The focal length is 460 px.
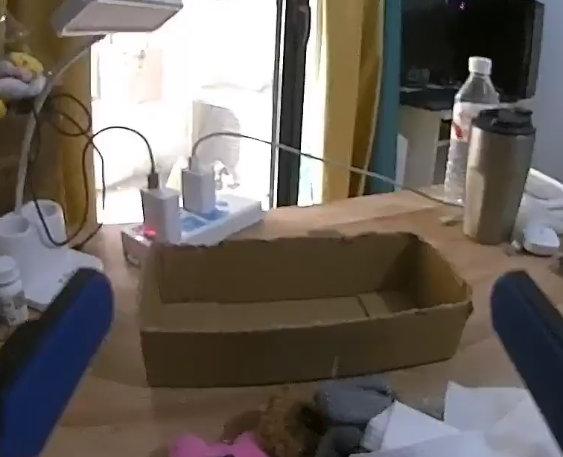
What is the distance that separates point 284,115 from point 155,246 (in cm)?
109.7

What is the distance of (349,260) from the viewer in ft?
1.464

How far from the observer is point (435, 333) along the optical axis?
348mm

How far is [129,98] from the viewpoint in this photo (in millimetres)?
1989

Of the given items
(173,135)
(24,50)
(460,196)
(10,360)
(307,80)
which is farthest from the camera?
(173,135)

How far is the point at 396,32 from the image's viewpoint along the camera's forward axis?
120.2 cm

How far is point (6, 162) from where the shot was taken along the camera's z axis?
0.451 meters

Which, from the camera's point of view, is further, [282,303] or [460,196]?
[460,196]

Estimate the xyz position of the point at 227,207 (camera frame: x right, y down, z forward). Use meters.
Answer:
(-0.070, -0.027, 0.596)

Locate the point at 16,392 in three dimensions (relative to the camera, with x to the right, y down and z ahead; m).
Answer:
(-0.049, 0.033, 0.071)

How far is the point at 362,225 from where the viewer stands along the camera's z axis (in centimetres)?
61.8

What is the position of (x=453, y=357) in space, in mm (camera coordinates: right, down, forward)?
(149, 120, 377)

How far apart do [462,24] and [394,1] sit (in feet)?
2.762

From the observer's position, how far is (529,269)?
1.641ft

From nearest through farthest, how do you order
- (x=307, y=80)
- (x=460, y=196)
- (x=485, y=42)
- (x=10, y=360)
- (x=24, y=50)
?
(x=10, y=360) → (x=24, y=50) → (x=460, y=196) → (x=307, y=80) → (x=485, y=42)

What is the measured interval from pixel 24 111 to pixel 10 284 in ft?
0.788

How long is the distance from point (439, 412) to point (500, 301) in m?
0.255

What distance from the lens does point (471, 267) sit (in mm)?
514

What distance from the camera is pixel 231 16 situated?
5.571 feet

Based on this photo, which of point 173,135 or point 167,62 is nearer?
point 167,62

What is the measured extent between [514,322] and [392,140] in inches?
50.90

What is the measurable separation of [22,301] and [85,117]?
1.039 feet

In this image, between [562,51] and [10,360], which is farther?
[562,51]
